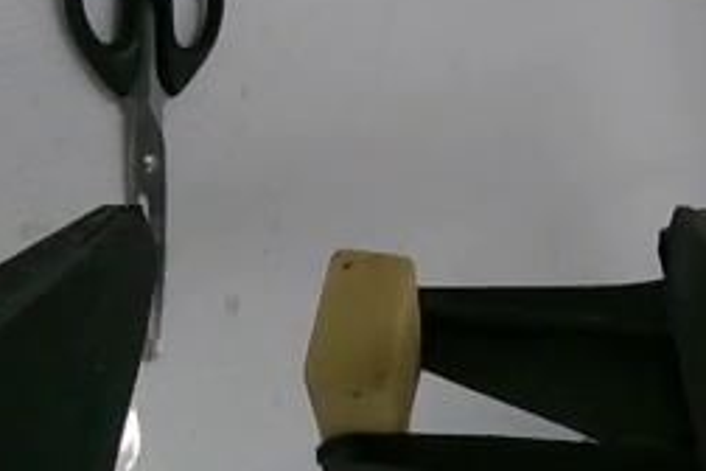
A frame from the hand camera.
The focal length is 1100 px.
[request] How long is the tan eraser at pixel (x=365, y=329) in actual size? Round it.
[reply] 3 centimeters
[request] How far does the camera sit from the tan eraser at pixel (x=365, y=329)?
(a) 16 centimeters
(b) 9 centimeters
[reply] (a)
